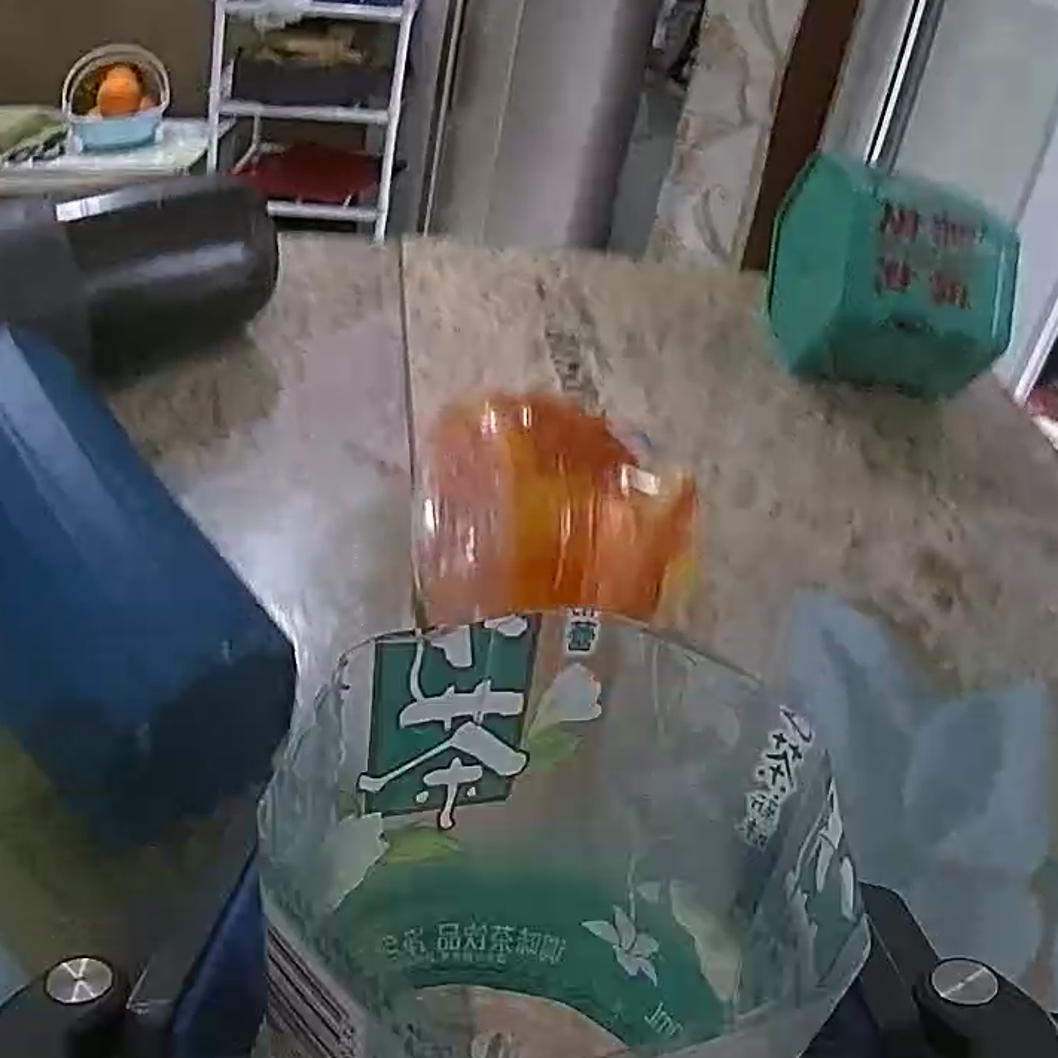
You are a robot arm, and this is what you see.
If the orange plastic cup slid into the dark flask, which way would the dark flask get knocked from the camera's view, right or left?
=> left
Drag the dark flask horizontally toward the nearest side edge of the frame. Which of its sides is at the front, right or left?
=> left
